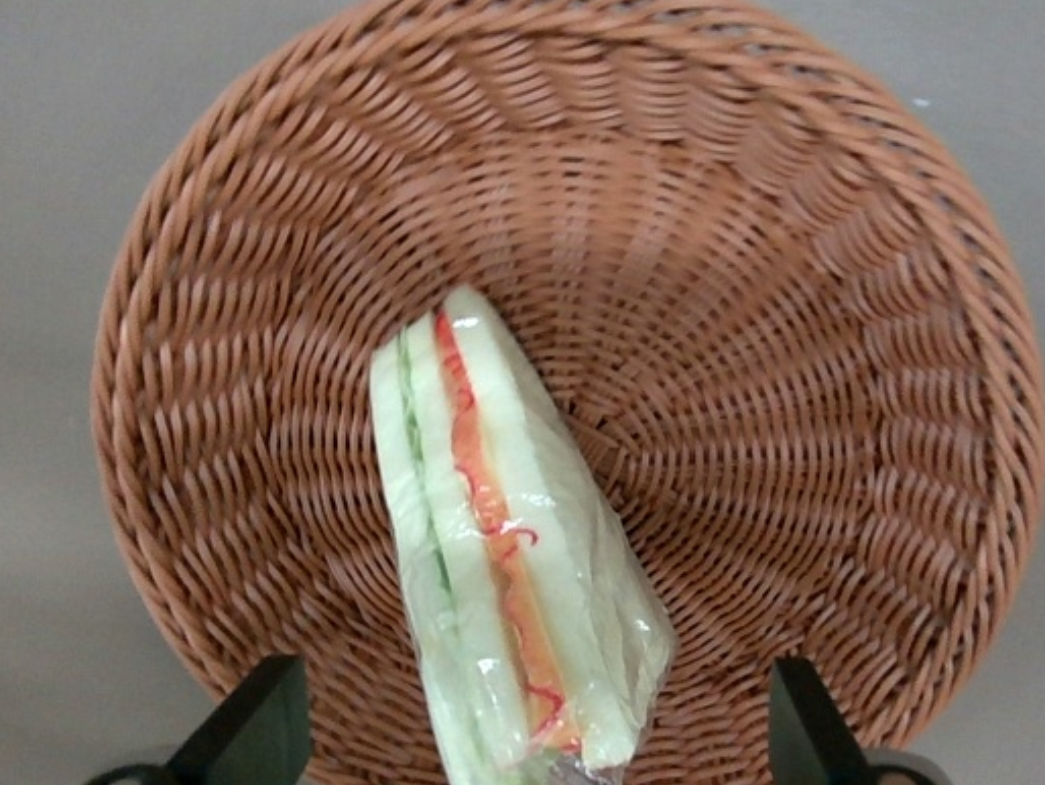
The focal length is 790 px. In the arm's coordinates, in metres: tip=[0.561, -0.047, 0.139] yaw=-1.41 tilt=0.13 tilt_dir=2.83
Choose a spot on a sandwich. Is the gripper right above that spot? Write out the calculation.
Sandwich: at (507, 590)
Spot straight below the gripper: (564, 577)
Error right in the picture: about -0.015 m
Error up in the picture: about -0.004 m
Picture right, in the arm's axes = (cos(yaw), sin(yaw)) = (cos(-1.41), sin(-1.41)) = (0.160, -0.987)
Picture up, in the arm's axes = (-sin(yaw), cos(yaw)) = (0.987, 0.160)
Move = error right * picture right + error up * picture up = -0.015 * (0.160, -0.987) + (-0.004) * (0.987, 0.160) = (-0.006, 0.014) m
New position = tip + move = (0.561, -0.047) + (-0.006, 0.014) = (0.555, -0.033) m
Distance to move = sqrt((-0.006)^2 + 0.014^2) = 0.015 m
Lined up (within 0.02 m)? 0.015 < 0.02, so yes
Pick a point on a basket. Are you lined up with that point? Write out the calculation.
Basket: at (802, 283)
Spot straight below the gripper: (564, 577)
Error right in the picture: about 0.072 m
Error up in the picture: about 0.065 m
Picture right, in the arm's axes = (cos(yaw), sin(yaw)) = (cos(-1.41), sin(-1.41)) = (0.160, -0.987)
Picture up, in the arm's axes = (-sin(yaw), cos(yaw)) = (0.987, 0.160)
Move = error right * picture right + error up * picture up = 0.072 * (0.160, -0.987) + 0.065 * (0.987, 0.160) = (0.076, -0.061) m
New position = tip + move = (0.561, -0.047) + (0.076, -0.061) = (0.637, -0.108) m
Distance to move = sqrt(0.076^2 + (-0.061)^2) = 0.097 m
Lined up (within 0.02 m)? 0.097 >= 0.02, so no
